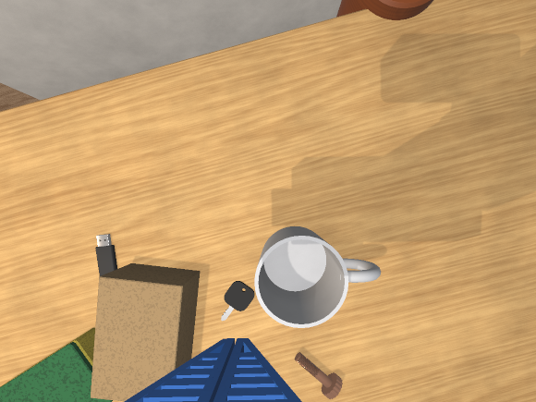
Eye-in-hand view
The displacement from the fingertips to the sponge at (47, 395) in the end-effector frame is 20 centimeters left, 13 centimeters down and 15 centimeters forward.
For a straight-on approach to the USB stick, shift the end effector 16 centimeters left and 0 centimeters up.
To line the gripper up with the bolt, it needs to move 7 centimeters right.
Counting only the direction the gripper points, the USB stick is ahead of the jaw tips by 18 centimeters.
